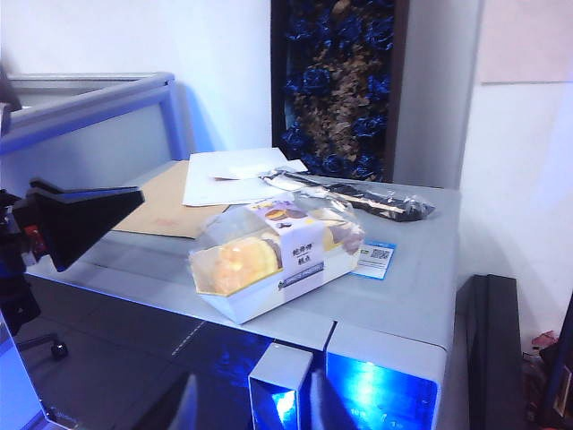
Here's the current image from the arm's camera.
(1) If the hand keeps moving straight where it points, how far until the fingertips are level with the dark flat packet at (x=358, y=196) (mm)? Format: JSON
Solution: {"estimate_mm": 366}
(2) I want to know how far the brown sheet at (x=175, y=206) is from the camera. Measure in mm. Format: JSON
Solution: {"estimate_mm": 502}
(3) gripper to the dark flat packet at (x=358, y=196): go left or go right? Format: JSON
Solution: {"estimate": "right"}
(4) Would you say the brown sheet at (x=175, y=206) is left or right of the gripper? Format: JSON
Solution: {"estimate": "left"}
